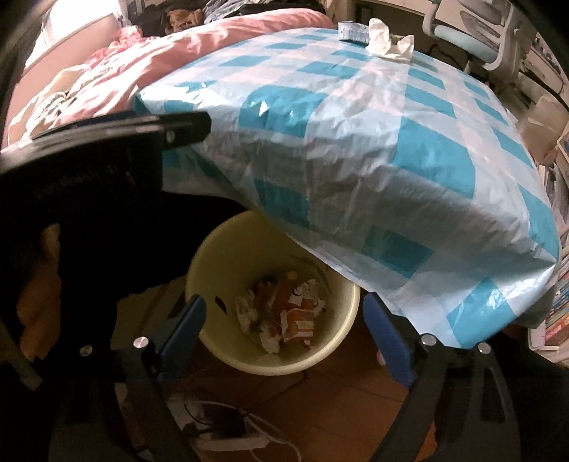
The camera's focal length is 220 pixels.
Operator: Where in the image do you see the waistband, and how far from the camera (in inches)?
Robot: not visible
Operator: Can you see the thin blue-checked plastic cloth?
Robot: yes
